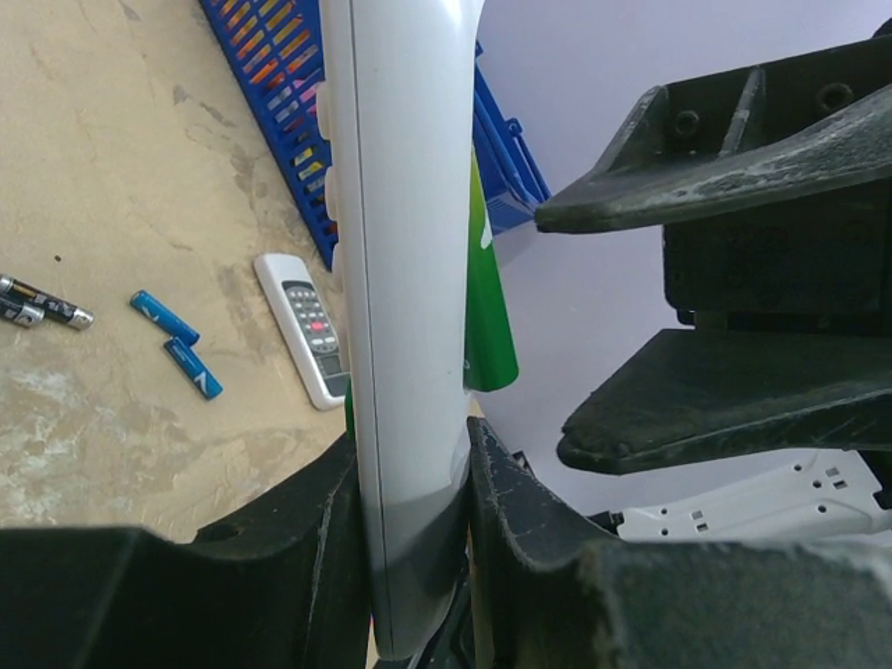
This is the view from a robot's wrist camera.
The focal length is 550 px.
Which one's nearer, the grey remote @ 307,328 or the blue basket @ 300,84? The closer one is the grey remote.
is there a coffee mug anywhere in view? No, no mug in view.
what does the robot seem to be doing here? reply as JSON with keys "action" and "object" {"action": "holding or moving", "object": "long glossy white item with bumps along one side"}
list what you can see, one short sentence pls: A long white item between dark gripper fingers, a white remote, blue and black batteries, a blue basket with colourful contents, something green, and another black gripper.
